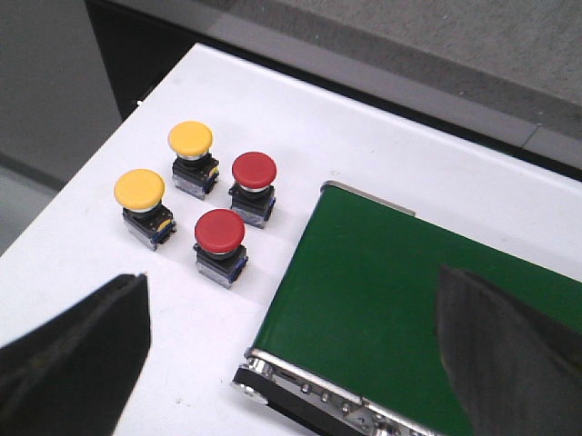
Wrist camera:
<question>Give me the width of the red button seen at (219, 231), please. Give it in centimeters.</question>
<answer>3.7</answer>
<question>Before I do anything, I need to know how wide the yellow button seen at (140, 188) is. Give it in centimeters.</question>
<answer>3.8</answer>
<question>what depth is the yellow button seen at (140, 188) at
Give it in centimeters.</question>
<answer>35.2</answer>
<question>The red button seen at (219, 231) — depth, in centimeters?</question>
<answer>33.7</answer>
